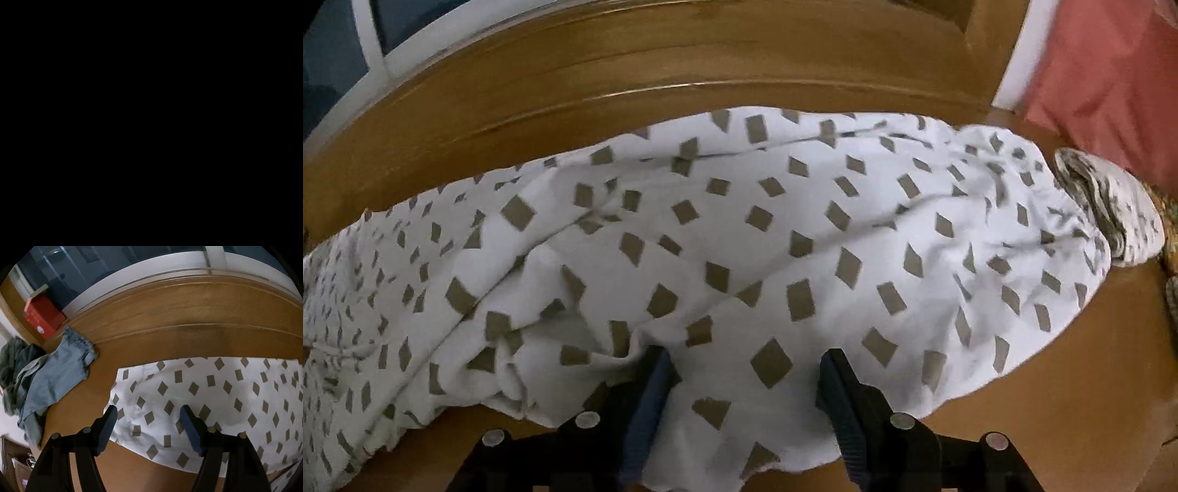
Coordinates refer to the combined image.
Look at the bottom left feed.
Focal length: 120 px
Query: Identify whichever of the spot at (x=195, y=381) and the spot at (x=113, y=379) lies farther from the camera.
A: the spot at (x=113, y=379)
B: the spot at (x=195, y=381)
Result: A
Query: how about the spot at (x=145, y=366), is it farther than 300 mm from the camera
A: Yes
B: No
Result: B
Query: As seen in the photo, which lies farther from the camera: the spot at (x=104, y=440) or the spot at (x=166, y=392)?
A: the spot at (x=104, y=440)
B: the spot at (x=166, y=392)
Result: B
Query: What's the distance to the spot at (x=139, y=372) from the camera position?
A: 169 mm
B: 79 mm
C: 358 mm
D: 760 mm
Result: A
